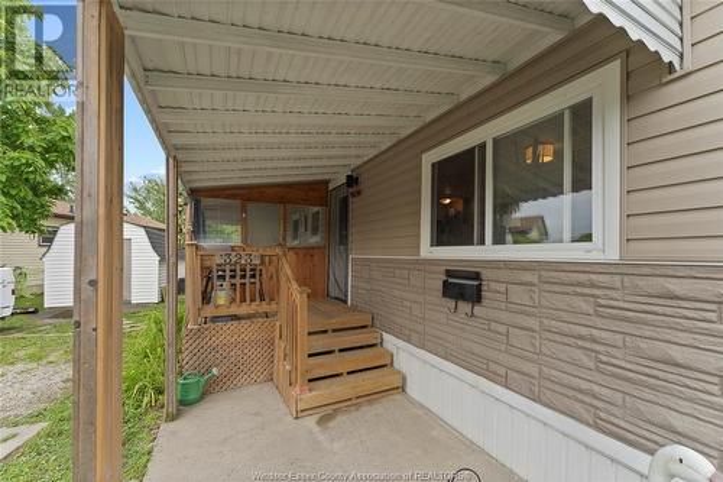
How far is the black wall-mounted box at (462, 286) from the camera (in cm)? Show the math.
Opposite edges: (441, 286), (482, 286)
Real size ≈ 35.4 cm
Size in pixels = 482 - 441 = 41 px
Focal length ≈ 350 px
Depth = focal length * real size / size in pixels = 350 * 35.4 / 41 = 302.2 cm
